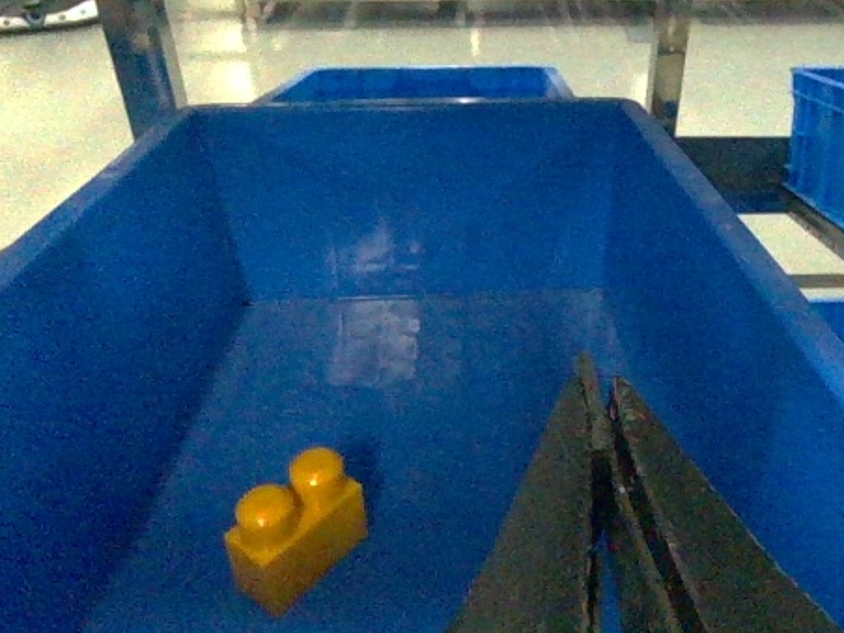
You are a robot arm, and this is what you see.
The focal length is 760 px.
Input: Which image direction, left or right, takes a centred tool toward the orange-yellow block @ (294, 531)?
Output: left
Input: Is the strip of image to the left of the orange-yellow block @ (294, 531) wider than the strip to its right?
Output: no
